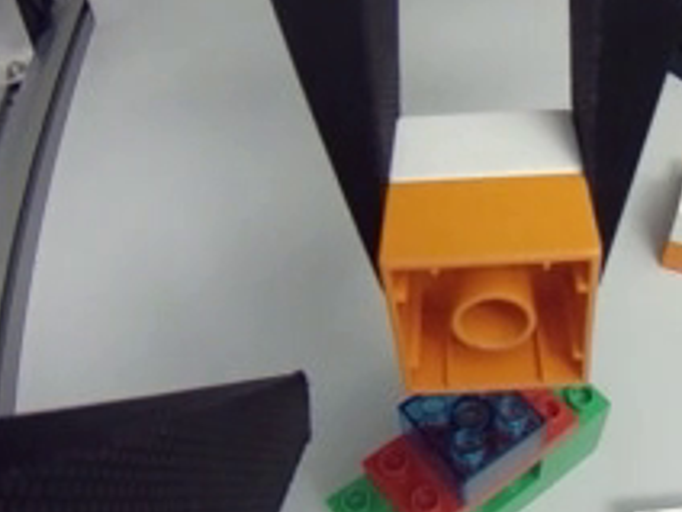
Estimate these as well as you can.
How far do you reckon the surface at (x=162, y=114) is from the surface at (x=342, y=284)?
The distance is about 172 millimetres.
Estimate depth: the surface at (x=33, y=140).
The camera is 379 millimetres from the surface at (x=33, y=140).
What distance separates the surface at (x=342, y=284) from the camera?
Depth: 325 millimetres.
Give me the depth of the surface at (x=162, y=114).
420 millimetres or so.
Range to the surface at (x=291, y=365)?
It's about 302 millimetres away.
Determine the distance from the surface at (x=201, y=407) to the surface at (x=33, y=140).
Best guess: 341 millimetres.
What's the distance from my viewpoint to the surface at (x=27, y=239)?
353 millimetres, roughly.
